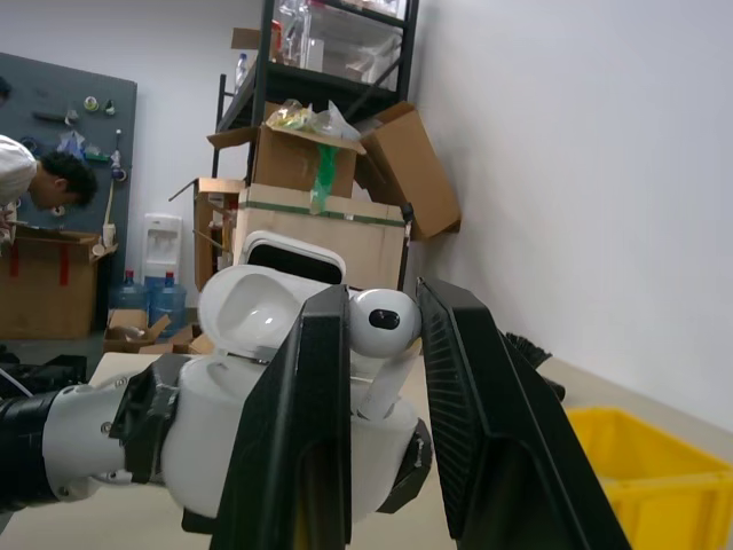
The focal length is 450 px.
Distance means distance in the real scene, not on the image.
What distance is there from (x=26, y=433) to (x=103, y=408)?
38 millimetres

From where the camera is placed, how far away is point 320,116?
1.04 m

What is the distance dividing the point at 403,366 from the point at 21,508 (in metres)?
0.25

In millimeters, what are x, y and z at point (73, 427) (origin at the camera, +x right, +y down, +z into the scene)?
(-147, 77, 229)

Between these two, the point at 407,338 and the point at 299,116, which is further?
the point at 299,116

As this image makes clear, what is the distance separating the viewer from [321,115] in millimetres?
1048

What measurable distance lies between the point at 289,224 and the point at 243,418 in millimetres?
971

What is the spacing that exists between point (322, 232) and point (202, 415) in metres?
0.91

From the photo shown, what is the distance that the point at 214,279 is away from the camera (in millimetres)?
151

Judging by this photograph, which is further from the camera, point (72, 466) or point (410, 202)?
point (410, 202)

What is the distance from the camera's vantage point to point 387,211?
107.8cm

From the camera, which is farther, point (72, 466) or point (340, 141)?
point (340, 141)

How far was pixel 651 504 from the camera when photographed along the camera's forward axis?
303 mm

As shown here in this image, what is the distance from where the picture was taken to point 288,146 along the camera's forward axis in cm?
100.6

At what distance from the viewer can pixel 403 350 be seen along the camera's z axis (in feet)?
0.32

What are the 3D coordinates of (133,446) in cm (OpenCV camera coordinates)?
(-7.5, 5.6, 14.8)

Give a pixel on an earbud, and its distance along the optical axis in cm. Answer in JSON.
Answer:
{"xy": [377, 325], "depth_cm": 9.5}

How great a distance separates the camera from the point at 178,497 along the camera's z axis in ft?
0.46
